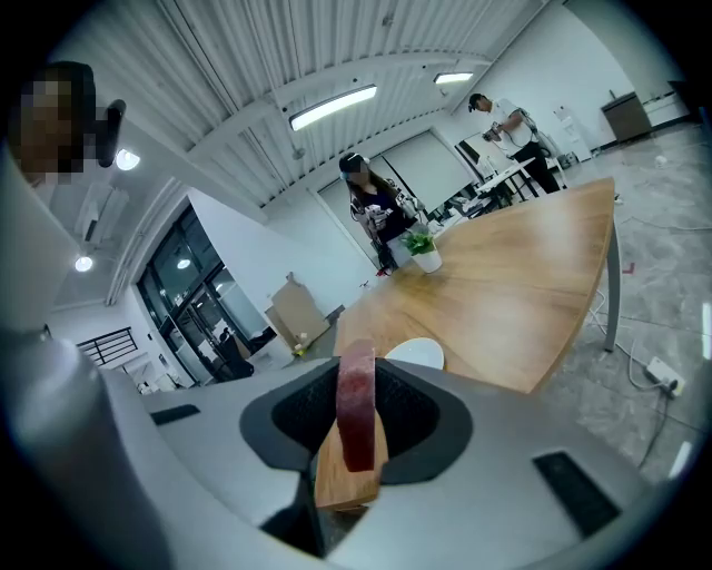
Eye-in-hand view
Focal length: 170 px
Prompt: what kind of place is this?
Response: an indoor workspace or lab

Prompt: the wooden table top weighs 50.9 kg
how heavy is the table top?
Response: the table top weighs 50.9 kg.

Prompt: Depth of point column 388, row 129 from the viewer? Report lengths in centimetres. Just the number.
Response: 288

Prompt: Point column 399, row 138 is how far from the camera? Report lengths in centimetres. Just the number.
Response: 293

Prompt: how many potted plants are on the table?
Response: there's one potted plant on the table.

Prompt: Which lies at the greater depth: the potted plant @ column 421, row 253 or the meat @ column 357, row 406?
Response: potted plant

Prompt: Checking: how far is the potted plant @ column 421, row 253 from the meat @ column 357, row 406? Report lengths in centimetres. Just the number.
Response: 59

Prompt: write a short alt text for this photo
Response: a gripper holds a reddish strip near a wooden table while people stand in the background.

